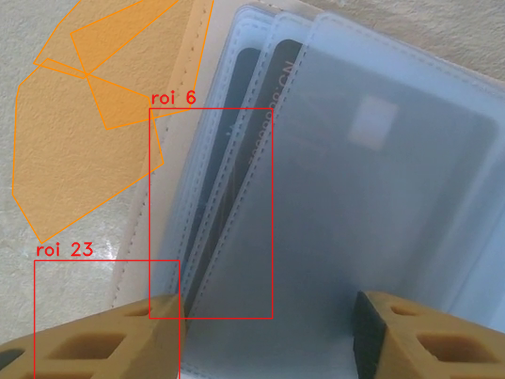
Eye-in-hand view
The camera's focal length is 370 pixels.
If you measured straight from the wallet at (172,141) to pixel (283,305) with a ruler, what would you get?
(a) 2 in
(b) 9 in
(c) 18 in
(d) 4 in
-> (a) 2 in
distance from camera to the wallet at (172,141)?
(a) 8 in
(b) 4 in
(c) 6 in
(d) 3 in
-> (b) 4 in
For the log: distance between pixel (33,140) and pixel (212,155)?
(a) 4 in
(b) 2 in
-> (b) 2 in
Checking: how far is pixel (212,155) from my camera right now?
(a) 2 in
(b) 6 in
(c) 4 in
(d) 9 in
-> (c) 4 in
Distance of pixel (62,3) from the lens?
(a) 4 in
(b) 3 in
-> (a) 4 in
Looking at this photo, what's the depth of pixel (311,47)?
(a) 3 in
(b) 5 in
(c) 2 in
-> (a) 3 in
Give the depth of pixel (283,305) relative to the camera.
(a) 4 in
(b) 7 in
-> (a) 4 in
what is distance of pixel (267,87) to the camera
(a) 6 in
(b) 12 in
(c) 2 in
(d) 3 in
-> (d) 3 in
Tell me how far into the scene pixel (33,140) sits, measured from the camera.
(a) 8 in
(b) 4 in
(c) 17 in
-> (b) 4 in
